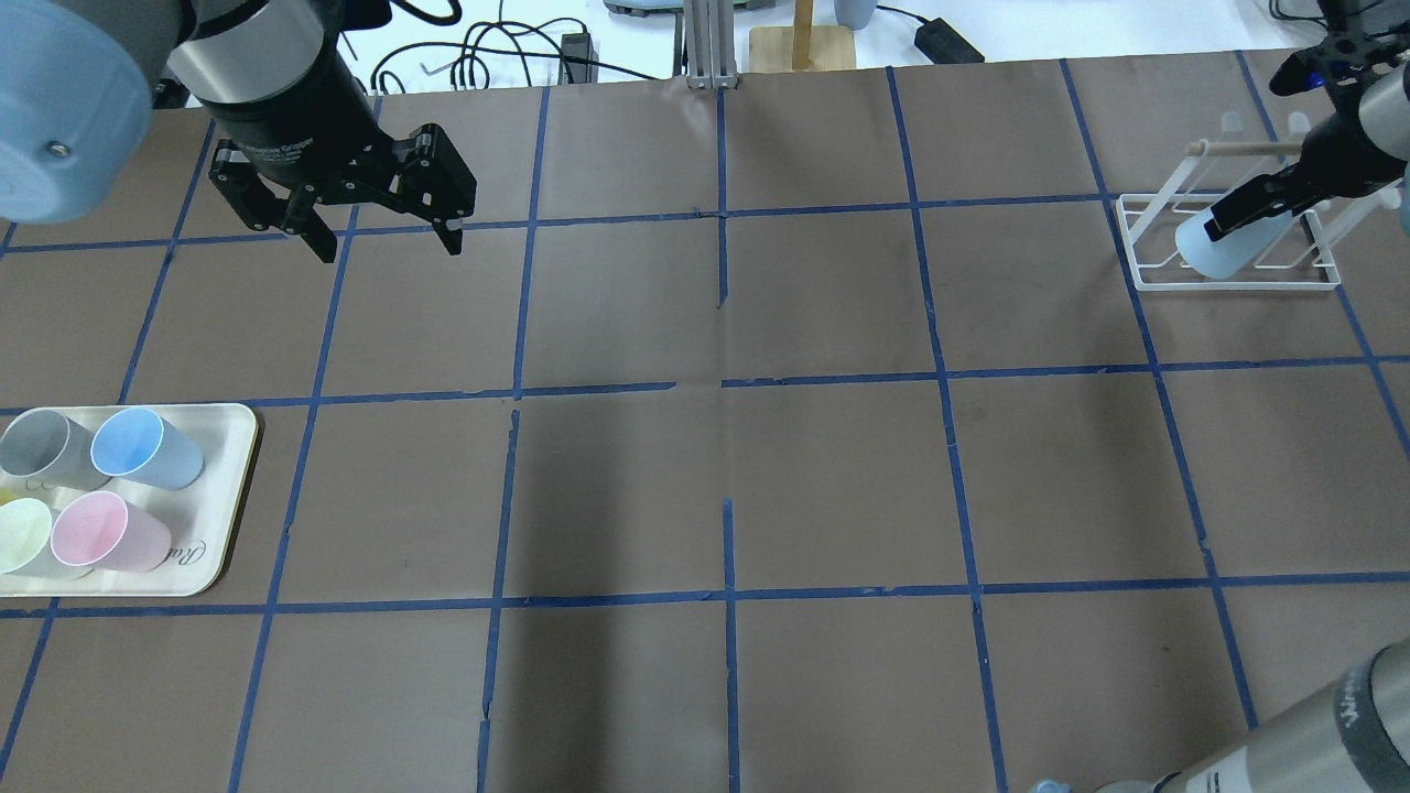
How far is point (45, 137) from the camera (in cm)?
24.6
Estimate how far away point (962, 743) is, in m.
0.718
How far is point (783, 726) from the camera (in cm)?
72.9
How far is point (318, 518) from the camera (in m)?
0.842
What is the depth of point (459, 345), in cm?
92.8
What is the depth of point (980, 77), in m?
1.051
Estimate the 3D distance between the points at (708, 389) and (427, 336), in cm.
35.1
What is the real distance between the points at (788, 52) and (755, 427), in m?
0.632
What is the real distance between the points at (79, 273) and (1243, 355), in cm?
142.4
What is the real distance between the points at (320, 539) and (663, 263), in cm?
49.9
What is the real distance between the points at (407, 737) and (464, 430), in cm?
32.1
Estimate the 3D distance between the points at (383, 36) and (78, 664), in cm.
99.6
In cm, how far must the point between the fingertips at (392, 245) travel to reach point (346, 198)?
6.9
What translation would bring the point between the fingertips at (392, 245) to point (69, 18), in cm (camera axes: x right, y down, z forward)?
2.0, -1.4, -30.5
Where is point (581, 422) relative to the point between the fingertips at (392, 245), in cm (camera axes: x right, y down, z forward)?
8.4, 13.9, 31.5
